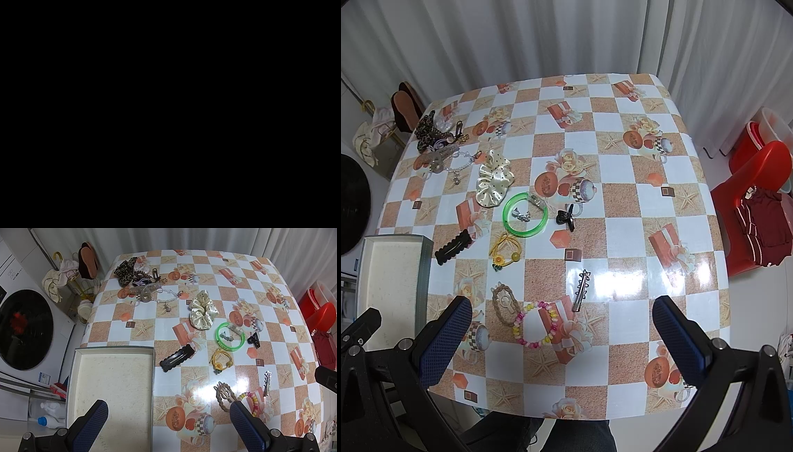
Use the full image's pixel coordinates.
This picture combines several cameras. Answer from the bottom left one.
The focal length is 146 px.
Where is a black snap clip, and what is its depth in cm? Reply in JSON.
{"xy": [177, 357], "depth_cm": 32.8}
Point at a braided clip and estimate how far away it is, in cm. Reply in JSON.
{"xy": [224, 396], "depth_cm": 29.4}
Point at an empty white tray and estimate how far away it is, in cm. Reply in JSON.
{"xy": [115, 401], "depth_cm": 30.1}
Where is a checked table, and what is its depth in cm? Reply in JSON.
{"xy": [213, 269], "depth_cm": 43.5}
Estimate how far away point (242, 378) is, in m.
0.304
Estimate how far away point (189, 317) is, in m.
0.368
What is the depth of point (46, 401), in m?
0.653
